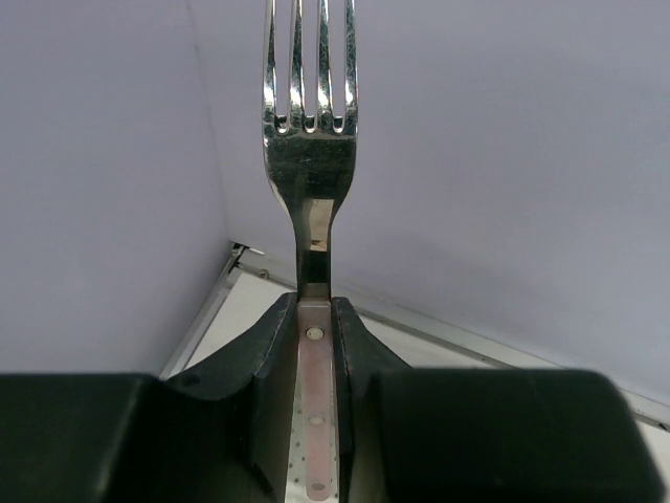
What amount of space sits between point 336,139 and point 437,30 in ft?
0.55

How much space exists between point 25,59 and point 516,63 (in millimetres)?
258

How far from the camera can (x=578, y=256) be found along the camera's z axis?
0.33 m

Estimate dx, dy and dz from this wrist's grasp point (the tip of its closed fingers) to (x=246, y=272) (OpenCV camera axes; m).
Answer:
(-0.093, 0.001, 0.330)

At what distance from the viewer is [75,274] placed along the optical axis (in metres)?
0.27

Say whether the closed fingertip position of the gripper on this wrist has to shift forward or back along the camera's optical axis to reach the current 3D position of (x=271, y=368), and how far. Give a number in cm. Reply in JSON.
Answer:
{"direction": "back", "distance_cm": 6.5}

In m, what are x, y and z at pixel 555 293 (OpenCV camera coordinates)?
(0.205, 0.033, 0.371)

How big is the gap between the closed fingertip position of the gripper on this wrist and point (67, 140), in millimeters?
182

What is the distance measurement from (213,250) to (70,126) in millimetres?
244

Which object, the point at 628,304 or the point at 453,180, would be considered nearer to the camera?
the point at 453,180

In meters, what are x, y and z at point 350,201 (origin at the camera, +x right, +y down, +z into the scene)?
(0.017, -0.051, 0.376)

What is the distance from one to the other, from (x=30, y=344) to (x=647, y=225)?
0.42 meters

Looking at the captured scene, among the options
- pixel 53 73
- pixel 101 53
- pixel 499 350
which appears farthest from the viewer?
pixel 499 350

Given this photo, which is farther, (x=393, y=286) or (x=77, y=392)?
(x=393, y=286)

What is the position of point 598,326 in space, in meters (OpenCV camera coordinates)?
(0.253, 0.065, 0.384)

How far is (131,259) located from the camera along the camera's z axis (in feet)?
1.06

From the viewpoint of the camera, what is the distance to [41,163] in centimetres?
21.6

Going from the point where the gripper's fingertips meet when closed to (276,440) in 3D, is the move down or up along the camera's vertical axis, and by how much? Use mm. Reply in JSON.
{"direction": "down", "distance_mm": 25}

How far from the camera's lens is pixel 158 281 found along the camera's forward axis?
0.37 metres

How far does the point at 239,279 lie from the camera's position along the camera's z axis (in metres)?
0.47

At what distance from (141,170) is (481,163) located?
24.8cm

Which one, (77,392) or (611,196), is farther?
(611,196)

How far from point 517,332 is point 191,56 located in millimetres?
405

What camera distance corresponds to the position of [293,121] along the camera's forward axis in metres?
0.12

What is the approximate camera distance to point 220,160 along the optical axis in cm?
39.7

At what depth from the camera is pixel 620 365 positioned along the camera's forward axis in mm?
416

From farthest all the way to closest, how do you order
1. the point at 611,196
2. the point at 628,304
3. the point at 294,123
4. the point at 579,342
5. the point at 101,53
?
the point at 579,342 → the point at 628,304 → the point at 611,196 → the point at 101,53 → the point at 294,123
